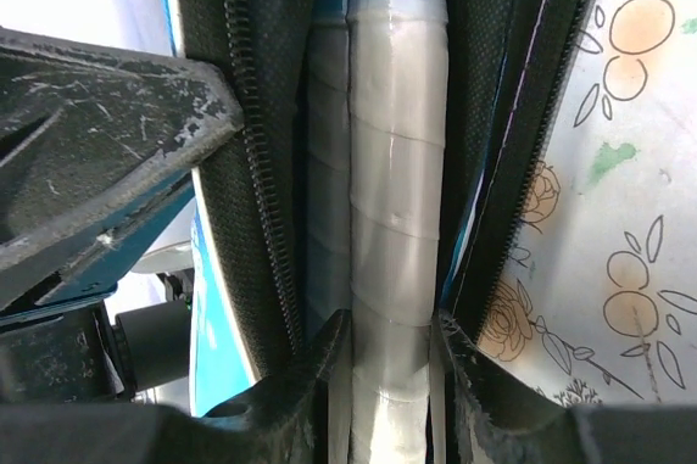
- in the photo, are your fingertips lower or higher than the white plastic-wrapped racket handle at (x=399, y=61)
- lower
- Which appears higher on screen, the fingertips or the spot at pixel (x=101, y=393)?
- the fingertips
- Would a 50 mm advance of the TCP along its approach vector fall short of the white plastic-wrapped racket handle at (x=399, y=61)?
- no
